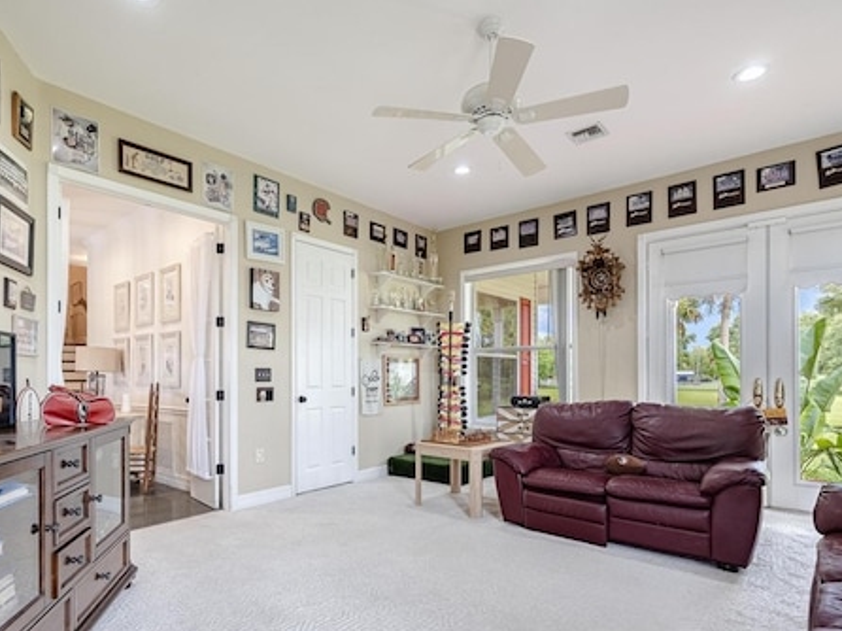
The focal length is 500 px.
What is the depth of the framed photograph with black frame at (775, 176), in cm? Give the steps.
Edges: (755, 180), (795, 172)
Actual span ~ 33.5 cm
Span in the image = sqrt((795 - 755)**2 + (180 - 172)**2) = 41 px
Depth = focal length * actual span / span in the image = 500 * 33.5 / 41 = 408.5 cm
